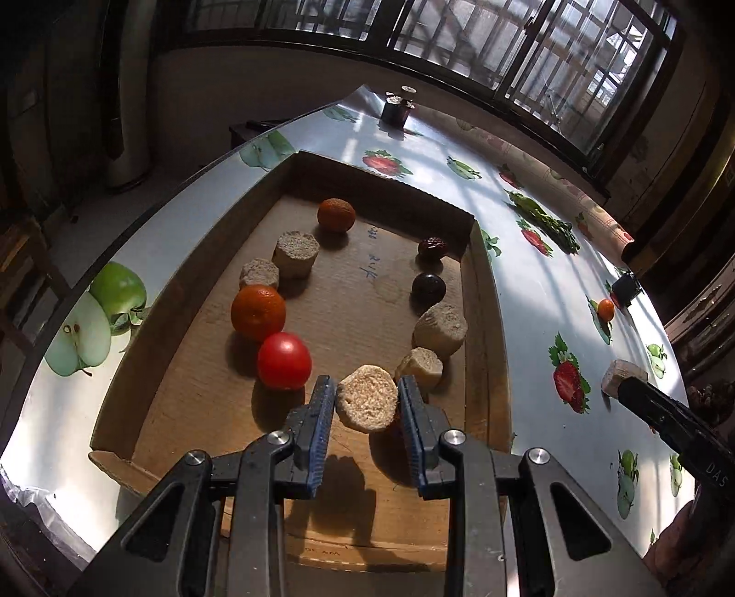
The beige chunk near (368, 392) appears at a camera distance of 0.120 m.
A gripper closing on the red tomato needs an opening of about 0.028 m.
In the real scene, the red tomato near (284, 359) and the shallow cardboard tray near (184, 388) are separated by 0.065 m, point to point.
